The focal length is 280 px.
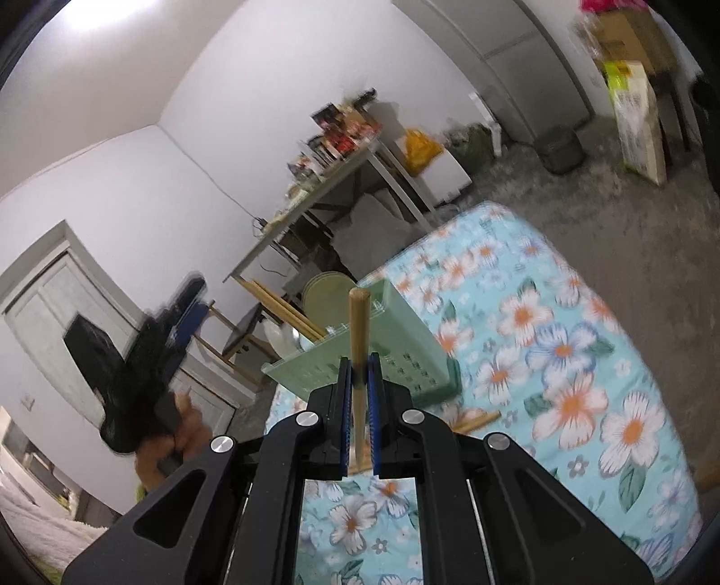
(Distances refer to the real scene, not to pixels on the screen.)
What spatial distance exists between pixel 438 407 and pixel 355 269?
5.116 feet

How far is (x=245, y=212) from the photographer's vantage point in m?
2.717

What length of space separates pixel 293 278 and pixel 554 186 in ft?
5.390

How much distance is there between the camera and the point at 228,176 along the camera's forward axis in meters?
2.474

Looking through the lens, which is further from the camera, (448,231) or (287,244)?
(287,244)

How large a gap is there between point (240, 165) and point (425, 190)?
183.3 cm

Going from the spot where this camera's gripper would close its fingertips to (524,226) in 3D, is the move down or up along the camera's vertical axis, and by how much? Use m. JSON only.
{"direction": "up", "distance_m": 0.145}

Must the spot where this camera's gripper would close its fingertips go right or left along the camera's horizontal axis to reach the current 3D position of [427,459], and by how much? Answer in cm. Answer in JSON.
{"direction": "right", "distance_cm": 1.7}

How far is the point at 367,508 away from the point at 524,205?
1458 mm

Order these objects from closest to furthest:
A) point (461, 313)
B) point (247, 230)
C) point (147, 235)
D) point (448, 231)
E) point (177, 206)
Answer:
point (461, 313)
point (448, 231)
point (147, 235)
point (177, 206)
point (247, 230)

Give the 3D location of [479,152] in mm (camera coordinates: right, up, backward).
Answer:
(922, 1091, -1715)

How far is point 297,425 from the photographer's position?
7.6cm

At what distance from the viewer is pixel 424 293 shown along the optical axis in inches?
16.67

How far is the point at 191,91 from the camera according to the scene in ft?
6.186

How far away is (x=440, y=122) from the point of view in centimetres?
187.7

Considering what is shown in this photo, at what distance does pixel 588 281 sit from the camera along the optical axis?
0.675 meters

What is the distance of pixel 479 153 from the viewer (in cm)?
171.7

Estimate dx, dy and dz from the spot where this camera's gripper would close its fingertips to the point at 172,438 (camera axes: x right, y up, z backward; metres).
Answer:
(-0.152, -0.079, -0.040)

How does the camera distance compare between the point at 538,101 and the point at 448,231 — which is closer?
the point at 448,231

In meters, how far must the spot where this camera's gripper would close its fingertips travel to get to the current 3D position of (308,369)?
0.164

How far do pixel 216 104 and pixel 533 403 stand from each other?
10.176 feet

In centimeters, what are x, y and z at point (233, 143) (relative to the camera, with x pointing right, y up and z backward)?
(-120.9, 153.4, -224.0)

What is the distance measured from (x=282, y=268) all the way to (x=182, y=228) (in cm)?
100.6

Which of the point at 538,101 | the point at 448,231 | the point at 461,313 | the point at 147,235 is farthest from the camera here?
the point at 147,235

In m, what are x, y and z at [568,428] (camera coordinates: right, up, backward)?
(0.165, -0.101, -0.151)

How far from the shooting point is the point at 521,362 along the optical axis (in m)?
0.224
